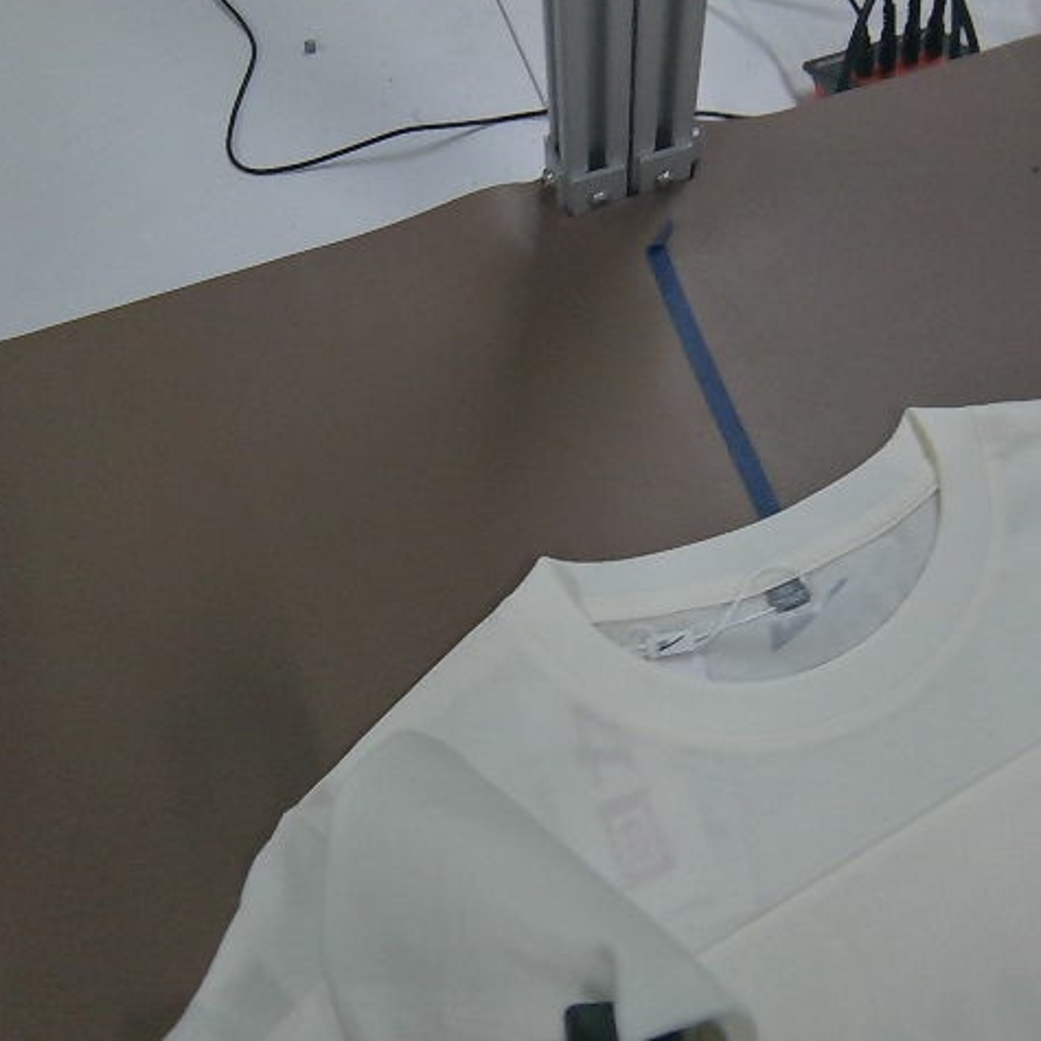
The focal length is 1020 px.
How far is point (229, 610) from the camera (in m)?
0.413
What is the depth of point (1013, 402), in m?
0.430
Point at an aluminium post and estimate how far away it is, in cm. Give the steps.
Position in the image: (603, 99)
Edge pixels: (548, 101), (698, 101)
Size in the image = 698 - 548 = 150 px
Actual size: about 6.8 cm
Depth = focal length * actual size / size in the image = 1020 * 6.8 / 150 = 46.2 cm
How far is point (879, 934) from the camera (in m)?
0.344
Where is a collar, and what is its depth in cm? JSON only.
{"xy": [772, 713], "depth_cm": 37.9}
